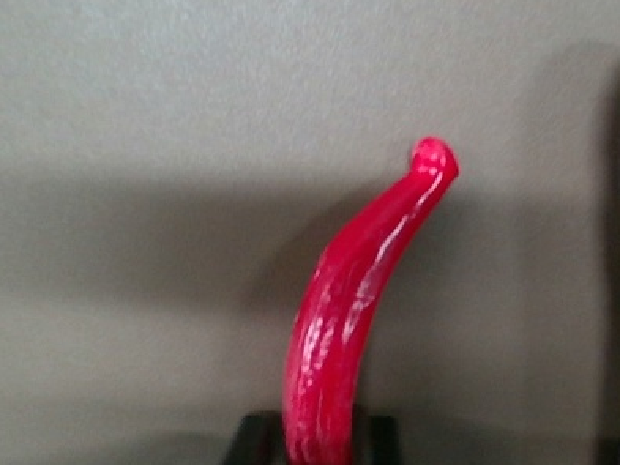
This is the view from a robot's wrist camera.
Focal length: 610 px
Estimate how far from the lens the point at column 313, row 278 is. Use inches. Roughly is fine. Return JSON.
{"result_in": 6}

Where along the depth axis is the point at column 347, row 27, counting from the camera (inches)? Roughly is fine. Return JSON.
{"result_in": 6}

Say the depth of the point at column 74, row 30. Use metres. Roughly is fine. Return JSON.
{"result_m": 0.14}

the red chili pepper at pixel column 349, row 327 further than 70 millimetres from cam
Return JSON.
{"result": true}

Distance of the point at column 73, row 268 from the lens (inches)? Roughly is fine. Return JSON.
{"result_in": 6}

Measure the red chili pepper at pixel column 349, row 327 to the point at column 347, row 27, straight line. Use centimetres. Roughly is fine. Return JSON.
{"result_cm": 7}

